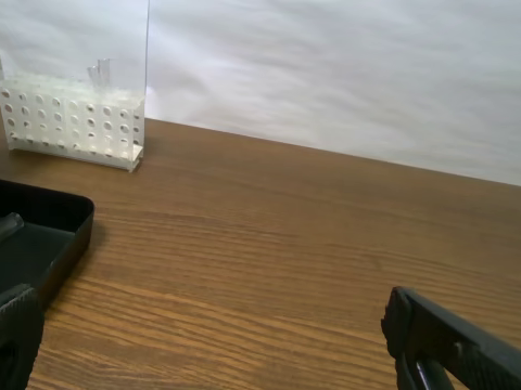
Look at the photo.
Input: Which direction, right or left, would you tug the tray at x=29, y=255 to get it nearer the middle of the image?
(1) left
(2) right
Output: 2
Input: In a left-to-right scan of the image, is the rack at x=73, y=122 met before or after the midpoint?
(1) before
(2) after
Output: 1
